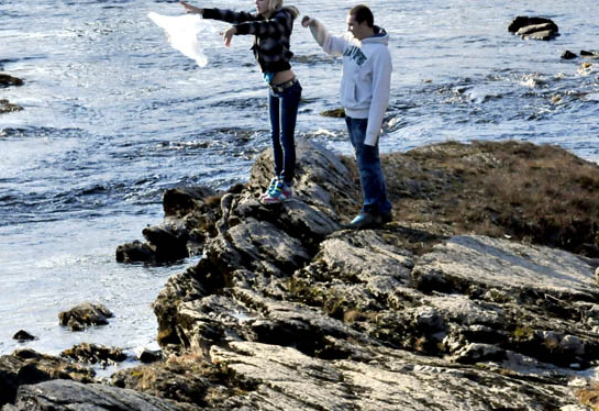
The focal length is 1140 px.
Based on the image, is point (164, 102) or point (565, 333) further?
point (164, 102)

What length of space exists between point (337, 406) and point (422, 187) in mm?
9341

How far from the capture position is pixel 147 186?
29723 millimetres

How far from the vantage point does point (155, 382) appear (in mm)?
11596

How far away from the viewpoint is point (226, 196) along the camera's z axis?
19.0 meters

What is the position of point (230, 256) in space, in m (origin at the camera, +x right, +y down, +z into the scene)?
(-0.95, 0.70, 15.52)

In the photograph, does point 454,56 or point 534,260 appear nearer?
point 534,260

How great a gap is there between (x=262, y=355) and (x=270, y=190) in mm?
4343

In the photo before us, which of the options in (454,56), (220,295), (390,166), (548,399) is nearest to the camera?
(548,399)

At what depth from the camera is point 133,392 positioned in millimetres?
11002

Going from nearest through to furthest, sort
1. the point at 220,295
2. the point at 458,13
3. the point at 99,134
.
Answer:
the point at 220,295, the point at 99,134, the point at 458,13

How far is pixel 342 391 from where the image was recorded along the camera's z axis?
37.5 feet

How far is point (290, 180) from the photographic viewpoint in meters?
16.3

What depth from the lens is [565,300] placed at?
13512 millimetres

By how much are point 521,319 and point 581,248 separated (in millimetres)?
6670

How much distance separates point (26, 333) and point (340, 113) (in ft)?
64.0

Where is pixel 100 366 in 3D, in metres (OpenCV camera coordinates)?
(-2.82, 2.28, 15.93)

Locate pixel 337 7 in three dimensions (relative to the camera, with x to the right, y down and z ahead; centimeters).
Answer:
(186, -963, 5566)

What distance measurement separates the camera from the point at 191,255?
2202 centimetres

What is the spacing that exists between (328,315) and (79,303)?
7.00 metres

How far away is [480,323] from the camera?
1290 centimetres

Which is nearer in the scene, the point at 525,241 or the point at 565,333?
the point at 565,333

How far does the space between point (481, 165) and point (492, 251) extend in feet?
27.3
